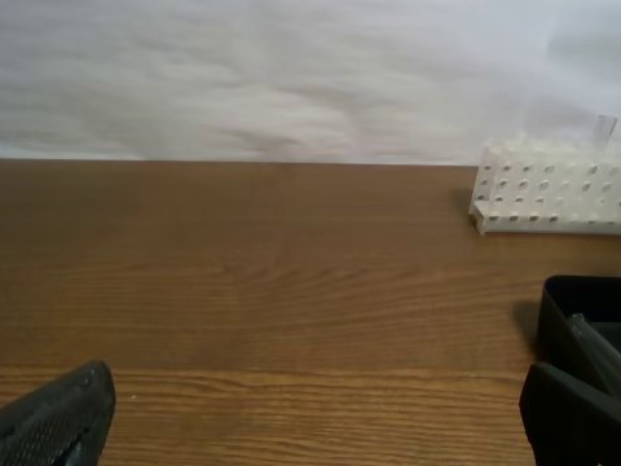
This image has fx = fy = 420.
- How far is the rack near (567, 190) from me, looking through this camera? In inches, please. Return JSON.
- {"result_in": 17.4}
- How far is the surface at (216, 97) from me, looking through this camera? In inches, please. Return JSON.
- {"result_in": 23.0}
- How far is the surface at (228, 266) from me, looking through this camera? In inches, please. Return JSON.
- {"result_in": 16.4}
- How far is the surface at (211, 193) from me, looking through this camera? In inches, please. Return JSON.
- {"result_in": 21.5}
